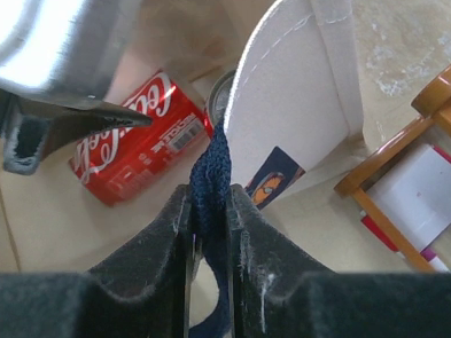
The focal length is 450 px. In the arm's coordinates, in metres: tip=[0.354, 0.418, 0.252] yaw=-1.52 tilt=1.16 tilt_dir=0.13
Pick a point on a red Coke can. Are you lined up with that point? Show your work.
Red Coke can: pixel (117, 162)
Going straight down, the gripper lands at: (209, 192)
Gap right in the image ≈ -0.106 m
Gap up in the image ≈ 0.053 m
Image right, in the arm's axes = (cos(yaw), sin(yaw)) = (cos(-1.52), sin(-1.52)) = (0.051, -0.999)
Image up, in the arm's axes = (-sin(yaw), cos(yaw)) = (0.999, 0.051)
Move = gap right * image right + gap up * image up = -0.106 * (0.051, -0.999) + 0.053 * (0.999, 0.051) = (0.048, 0.109) m
New position = tip + move = (0.354, 0.418) + (0.048, 0.109) = (0.402, 0.527) m
Distance to move = sqrt(0.048^2 + 0.109^2) = 0.119 m
Lined up (within 0.02 m)? 0.119 >= 0.02, so no
